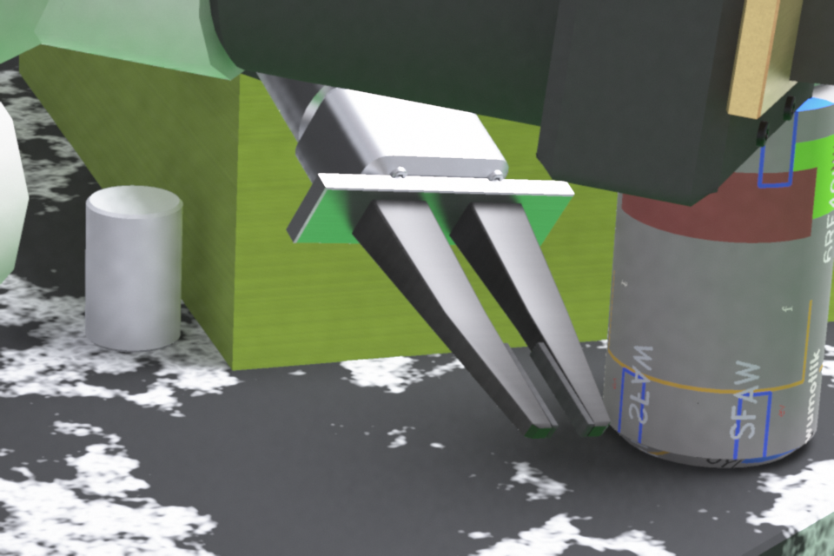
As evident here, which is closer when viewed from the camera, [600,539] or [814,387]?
[600,539]

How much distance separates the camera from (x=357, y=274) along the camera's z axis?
1122 mm

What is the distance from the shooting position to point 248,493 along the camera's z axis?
3.332ft

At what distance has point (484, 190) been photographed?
82.4 centimetres

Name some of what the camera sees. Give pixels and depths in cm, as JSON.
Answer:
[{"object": "cylinder", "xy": [133, 268], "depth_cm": 111.9}]

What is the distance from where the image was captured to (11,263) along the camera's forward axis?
727 millimetres

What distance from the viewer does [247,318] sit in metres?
1.114

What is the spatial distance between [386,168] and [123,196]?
0.339 meters

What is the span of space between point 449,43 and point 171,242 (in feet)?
1.868

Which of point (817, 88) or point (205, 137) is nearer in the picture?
point (817, 88)

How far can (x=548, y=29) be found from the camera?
1.823ft

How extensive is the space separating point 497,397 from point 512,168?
35.9 cm

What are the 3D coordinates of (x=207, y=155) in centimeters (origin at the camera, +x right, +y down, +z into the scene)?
(-8.0, -4.7, 113.3)

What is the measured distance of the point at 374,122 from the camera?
817mm

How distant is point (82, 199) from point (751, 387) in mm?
375

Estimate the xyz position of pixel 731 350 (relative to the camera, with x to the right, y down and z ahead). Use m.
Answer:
(0.109, 0.025, 1.033)

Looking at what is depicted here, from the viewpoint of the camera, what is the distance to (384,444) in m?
1.061

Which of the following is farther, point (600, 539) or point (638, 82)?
point (600, 539)
